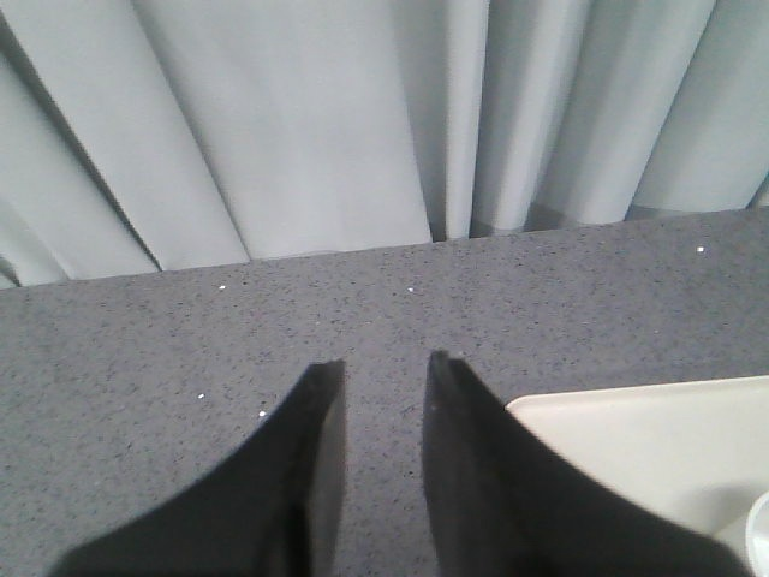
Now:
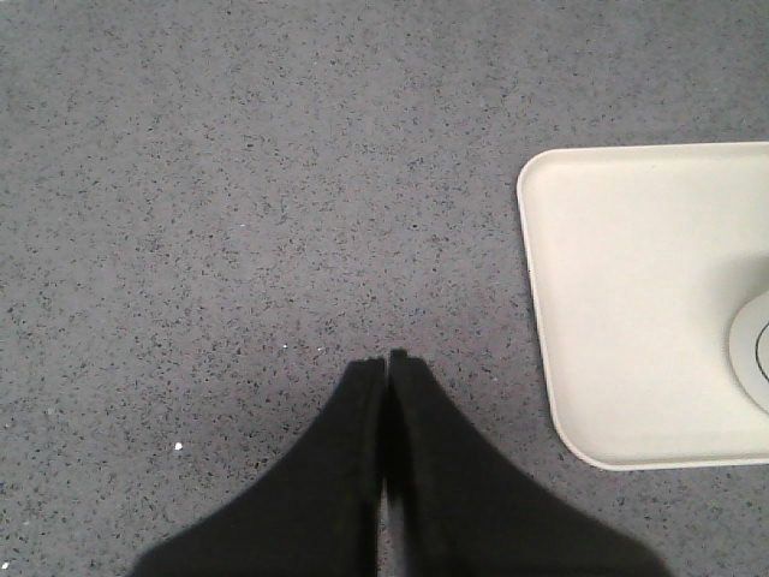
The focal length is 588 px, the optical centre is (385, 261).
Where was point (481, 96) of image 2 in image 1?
[459, 346]
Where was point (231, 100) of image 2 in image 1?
[246, 362]
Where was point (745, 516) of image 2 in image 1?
out of view
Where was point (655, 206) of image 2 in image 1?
[619, 444]
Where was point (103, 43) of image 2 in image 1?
[138, 316]
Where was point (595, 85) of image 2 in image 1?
[554, 332]
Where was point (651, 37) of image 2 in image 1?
[597, 287]
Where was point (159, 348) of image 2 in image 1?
out of view
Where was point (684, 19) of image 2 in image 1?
[622, 269]
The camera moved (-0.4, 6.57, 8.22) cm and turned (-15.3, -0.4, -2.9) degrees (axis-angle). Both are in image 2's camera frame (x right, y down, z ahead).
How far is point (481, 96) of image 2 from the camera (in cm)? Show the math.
Match in image 1: (459, 346)
Lens distortion: small
Corrected for the turn = (459, 346) rotated by (15.3, 0.4, 2.9) degrees = (463, 192)
Parallax in y = 192 - 96 = 96 px
Pixels from centre = 192 - 261 = -69 px
Depth = (focal length * move down - pixels from centre * move ahead) / parallax = (588 * 6.57 - (-69) * 8.22) / 96 = (3863.16 - (-567.18)) / 96 = 4430.34 / 96 = 46.1 cm
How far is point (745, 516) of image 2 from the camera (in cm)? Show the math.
Match in image 1: out of view, so can't triangulate
Depth by eye ~ 34.5 cm
